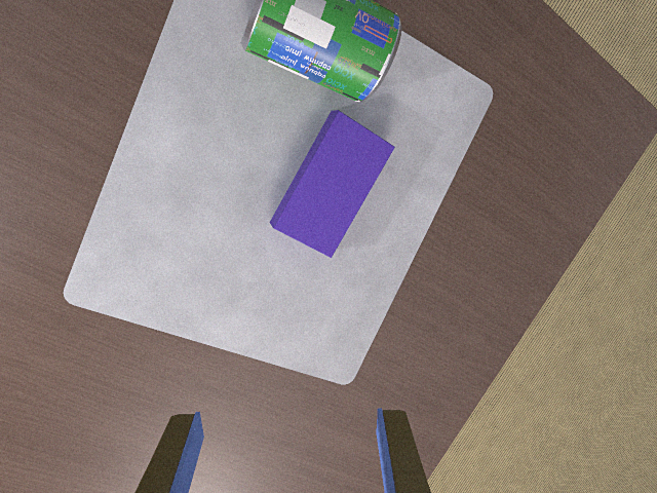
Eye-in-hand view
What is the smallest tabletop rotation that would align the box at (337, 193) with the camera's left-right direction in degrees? 59
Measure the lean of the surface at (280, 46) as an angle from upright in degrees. 40
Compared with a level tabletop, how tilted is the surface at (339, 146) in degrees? 0
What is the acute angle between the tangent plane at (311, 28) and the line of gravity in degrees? 75
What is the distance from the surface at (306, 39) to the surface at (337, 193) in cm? 13
